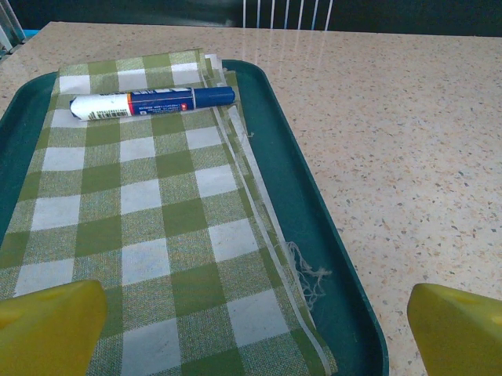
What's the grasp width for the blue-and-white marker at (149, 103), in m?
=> About 0.018 metres
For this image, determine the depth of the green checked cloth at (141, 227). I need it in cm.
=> About 18.2 centimetres
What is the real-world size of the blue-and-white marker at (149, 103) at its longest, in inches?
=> About 5.1 inches
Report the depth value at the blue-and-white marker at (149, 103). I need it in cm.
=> About 24.5 centimetres
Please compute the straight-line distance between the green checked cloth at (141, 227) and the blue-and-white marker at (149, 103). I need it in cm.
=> About 11.3 centimetres
